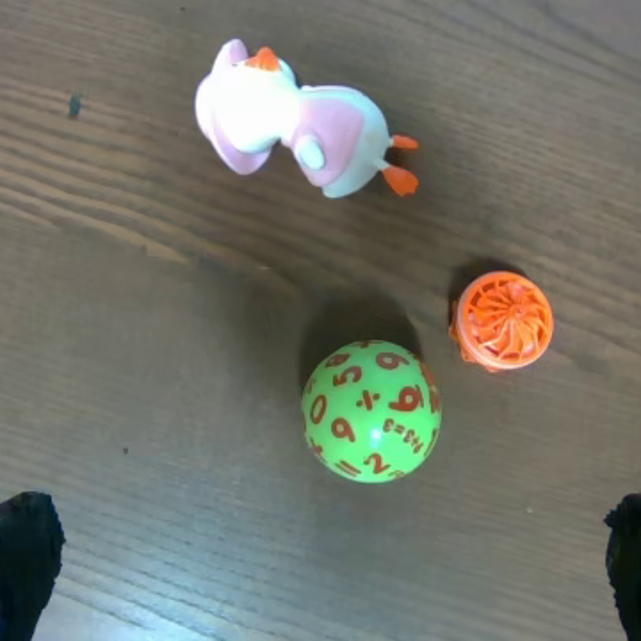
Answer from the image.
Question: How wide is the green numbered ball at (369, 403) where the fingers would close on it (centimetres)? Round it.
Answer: about 6 cm

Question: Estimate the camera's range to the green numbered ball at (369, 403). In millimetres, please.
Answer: about 246 mm

